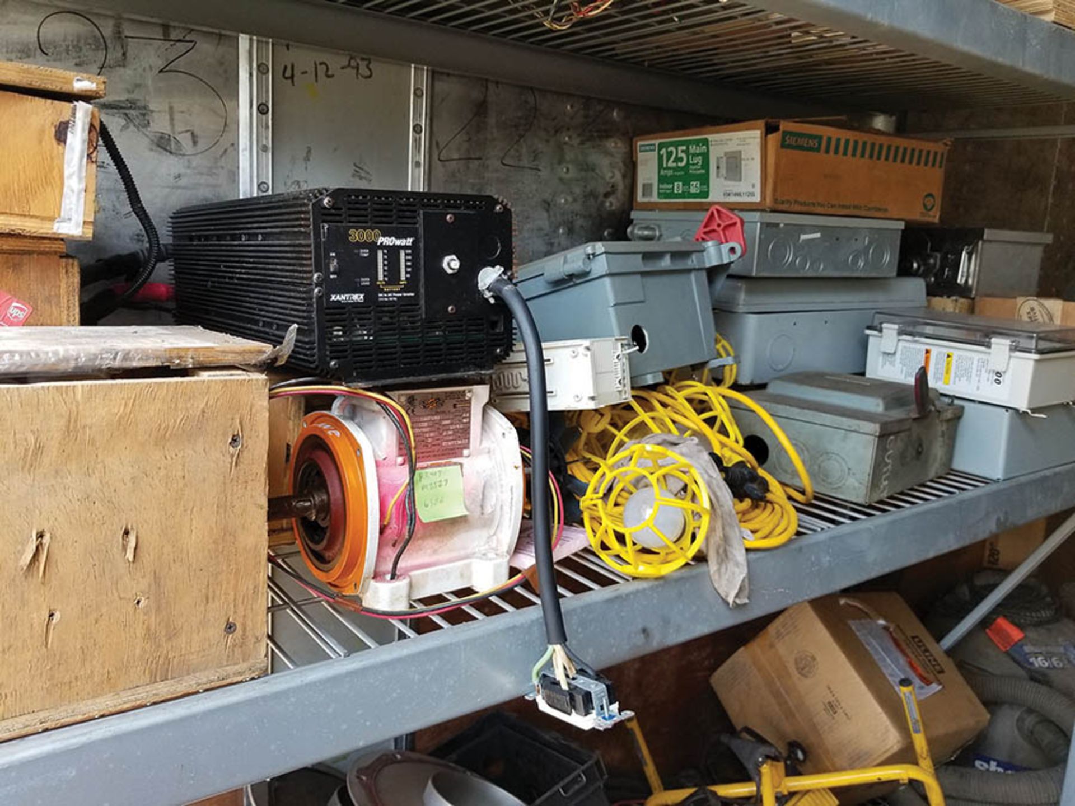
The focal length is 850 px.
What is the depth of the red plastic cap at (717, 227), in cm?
115.4
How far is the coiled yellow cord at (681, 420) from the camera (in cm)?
95.4
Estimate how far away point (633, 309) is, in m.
0.953
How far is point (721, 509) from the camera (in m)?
0.769
